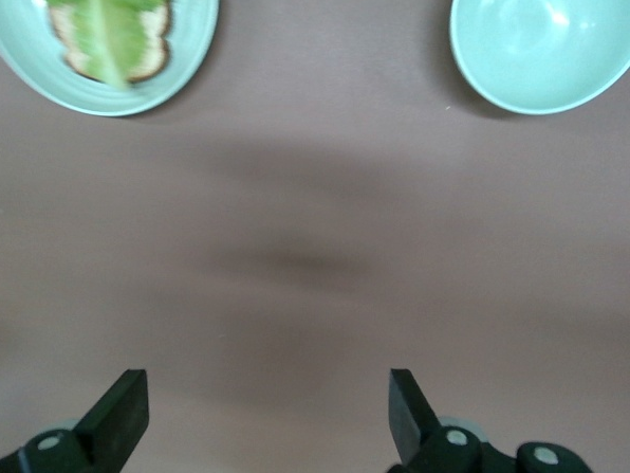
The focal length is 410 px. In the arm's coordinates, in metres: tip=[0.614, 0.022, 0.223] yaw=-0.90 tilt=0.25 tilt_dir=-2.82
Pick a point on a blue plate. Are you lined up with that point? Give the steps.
Blue plate: pixel (13, 15)
Going straight down, the gripper lands at: (305, 211)
Offset right in the image ≈ -0.246 m
Offset up in the image ≈ 0.175 m
Image right, in the arm's axes = (cos(yaw), sin(yaw)) = (cos(-0.90), sin(-0.90)) = (0.622, -0.783)
Image up, in the arm's axes = (-sin(yaw), cos(yaw)) = (0.783, 0.622)
Move = offset right × image right + offset up × image up = -0.246 × (0.622, -0.783) + 0.175 × (0.783, 0.622) = (-0.016, 0.301) m
Goal = tip + move = (0.614, 0.022) + (-0.016, 0.301) = (0.598, 0.323) m
Length of the move = √((-0.016)² + 0.301²) = 0.301 m
Lined up (within 0.02 m)? 0.301 ≥ 0.02, so no
